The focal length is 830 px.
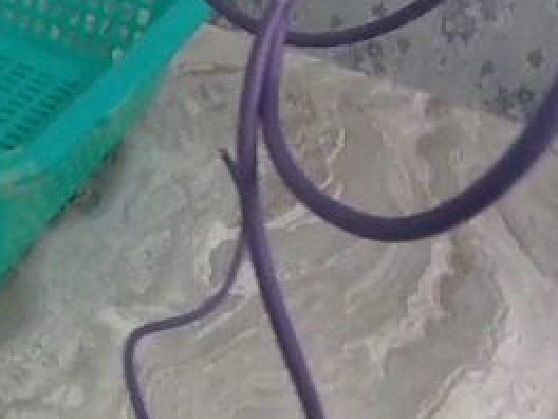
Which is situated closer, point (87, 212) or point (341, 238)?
point (87, 212)

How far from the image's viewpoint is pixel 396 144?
0.520 m

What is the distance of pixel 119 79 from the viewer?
31.6cm

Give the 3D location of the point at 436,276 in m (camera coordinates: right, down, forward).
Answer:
(0.079, 0.034, 0.437)

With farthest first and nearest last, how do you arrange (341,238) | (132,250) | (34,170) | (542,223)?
(542,223)
(341,238)
(132,250)
(34,170)

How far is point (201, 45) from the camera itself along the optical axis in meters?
0.557

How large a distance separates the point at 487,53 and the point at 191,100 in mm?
241

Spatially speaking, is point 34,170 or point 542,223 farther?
point 542,223

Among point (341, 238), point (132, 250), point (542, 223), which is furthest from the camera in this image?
point (542, 223)

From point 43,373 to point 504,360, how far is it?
0.213 meters

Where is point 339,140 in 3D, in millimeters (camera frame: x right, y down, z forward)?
(35, -41, 509)

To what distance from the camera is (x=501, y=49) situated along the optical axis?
24.46 inches

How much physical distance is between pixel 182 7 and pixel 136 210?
107mm

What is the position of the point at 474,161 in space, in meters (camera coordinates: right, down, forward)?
(0.117, -0.029, 0.526)

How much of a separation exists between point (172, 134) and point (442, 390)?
0.204 metres

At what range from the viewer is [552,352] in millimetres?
415

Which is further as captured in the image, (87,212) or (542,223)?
(542,223)

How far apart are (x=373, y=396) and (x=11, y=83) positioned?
0.270 meters

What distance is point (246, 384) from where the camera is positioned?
35.4 centimetres

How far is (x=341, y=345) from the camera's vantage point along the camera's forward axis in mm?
384

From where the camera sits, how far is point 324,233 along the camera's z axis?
0.440 m

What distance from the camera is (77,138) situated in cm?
28.5

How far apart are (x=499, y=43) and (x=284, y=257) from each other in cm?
29.0
